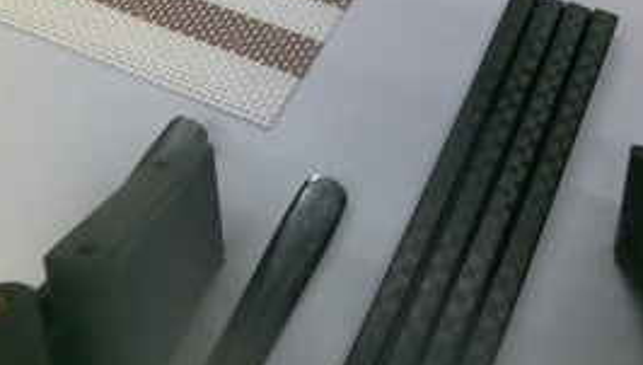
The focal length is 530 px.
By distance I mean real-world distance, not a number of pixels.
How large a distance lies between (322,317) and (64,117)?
74 mm

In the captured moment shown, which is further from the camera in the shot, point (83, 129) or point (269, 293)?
point (83, 129)

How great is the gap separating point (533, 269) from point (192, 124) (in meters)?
0.07

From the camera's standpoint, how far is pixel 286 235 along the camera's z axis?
0.335 feet

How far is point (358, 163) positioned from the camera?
11.0cm

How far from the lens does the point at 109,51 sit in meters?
0.13

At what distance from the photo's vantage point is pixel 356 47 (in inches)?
4.82

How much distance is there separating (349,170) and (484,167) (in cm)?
2.8

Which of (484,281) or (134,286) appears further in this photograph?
(484,281)

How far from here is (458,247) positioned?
95 mm

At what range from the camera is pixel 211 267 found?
0.10 meters

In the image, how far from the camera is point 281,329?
9.8 centimetres

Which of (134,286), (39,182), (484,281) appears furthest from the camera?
(39,182)

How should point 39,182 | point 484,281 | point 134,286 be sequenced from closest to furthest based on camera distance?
point 134,286, point 484,281, point 39,182

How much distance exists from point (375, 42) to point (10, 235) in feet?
0.28

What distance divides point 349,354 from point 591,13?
0.301 ft

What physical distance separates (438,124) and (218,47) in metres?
0.06

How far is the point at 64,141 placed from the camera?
0.12 meters

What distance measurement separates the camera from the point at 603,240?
0.10 metres

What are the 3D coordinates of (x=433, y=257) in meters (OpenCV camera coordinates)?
(0.021, 0.014, 0.095)

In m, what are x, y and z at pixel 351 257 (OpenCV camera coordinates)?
(0.006, 0.014, 0.102)

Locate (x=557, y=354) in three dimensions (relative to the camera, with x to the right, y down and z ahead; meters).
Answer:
(0.042, 0.030, 0.091)

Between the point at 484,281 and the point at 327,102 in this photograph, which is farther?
the point at 327,102
